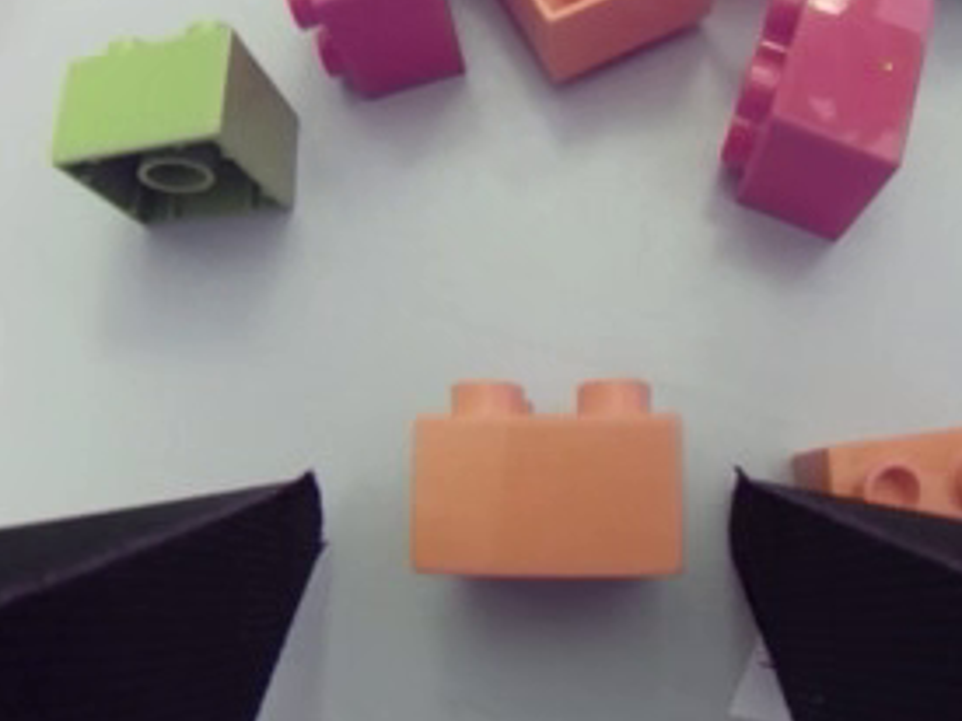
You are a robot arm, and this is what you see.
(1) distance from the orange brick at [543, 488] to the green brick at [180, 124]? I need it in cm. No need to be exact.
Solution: approx. 7 cm
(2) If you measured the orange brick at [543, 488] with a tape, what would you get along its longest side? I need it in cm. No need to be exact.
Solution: approx. 3 cm
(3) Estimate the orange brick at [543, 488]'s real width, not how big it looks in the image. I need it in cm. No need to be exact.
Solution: approx. 2 cm
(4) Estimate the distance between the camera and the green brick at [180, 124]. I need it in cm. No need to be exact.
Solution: approx. 11 cm
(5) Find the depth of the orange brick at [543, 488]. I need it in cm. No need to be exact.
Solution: approx. 9 cm
